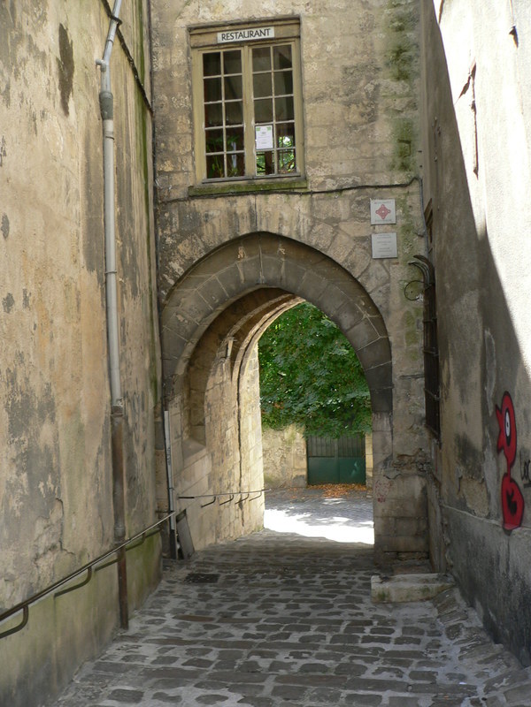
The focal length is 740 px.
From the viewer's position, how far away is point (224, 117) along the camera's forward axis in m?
7.83

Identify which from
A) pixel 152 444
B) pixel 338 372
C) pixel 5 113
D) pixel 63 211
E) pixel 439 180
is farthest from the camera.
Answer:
pixel 338 372

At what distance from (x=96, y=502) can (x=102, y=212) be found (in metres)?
2.18

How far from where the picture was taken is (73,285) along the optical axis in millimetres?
5004

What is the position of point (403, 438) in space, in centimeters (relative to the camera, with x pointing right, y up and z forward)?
(138, -86, 748)

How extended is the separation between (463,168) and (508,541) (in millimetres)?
2560

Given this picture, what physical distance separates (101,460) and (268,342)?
1459 cm

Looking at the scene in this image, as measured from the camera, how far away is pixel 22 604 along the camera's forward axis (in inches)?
149

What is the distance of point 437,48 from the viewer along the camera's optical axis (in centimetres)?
610

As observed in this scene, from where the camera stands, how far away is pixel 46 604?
14.0 feet

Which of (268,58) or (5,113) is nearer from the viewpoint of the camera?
(5,113)

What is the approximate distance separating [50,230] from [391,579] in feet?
13.0

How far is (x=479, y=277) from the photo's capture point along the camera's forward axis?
4812mm

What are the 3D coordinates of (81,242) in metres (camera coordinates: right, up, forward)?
(-1.28, 0.78, 5.20)

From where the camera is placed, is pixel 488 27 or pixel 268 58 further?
pixel 268 58

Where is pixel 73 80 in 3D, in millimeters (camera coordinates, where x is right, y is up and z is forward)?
(-1326, 1890, 5156)

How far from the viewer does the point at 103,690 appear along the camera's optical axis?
4.45 meters

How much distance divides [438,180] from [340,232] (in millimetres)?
1566

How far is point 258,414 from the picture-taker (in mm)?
13156

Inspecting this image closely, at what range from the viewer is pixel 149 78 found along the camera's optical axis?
7680 mm

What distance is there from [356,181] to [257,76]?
1594 millimetres

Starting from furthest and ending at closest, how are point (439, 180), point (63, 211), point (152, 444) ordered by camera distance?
point (152, 444)
point (439, 180)
point (63, 211)

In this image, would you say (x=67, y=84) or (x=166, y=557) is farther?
(x=166, y=557)
